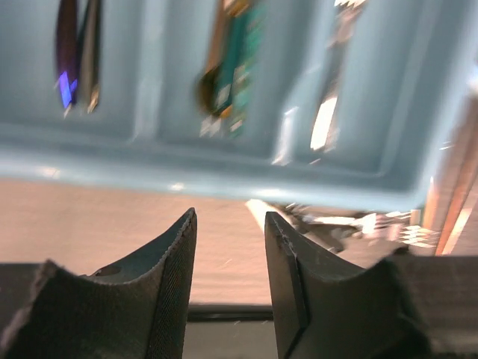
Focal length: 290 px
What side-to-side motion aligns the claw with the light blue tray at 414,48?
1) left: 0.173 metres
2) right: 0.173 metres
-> 2)
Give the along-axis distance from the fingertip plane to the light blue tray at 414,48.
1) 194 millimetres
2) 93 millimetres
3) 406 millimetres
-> 1)
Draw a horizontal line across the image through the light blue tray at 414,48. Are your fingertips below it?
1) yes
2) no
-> 1)
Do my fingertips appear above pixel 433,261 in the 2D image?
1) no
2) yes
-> 2)
